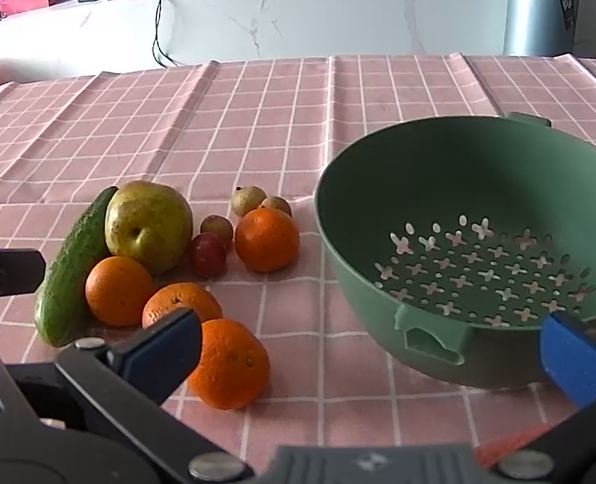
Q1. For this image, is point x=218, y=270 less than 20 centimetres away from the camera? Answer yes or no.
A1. no

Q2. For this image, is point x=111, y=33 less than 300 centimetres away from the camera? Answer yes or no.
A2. yes

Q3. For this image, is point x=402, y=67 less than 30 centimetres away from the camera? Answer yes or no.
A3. no

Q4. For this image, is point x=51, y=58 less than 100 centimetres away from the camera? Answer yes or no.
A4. no

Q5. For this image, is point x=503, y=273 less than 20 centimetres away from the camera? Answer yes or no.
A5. no

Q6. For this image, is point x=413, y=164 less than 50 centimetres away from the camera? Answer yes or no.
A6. yes

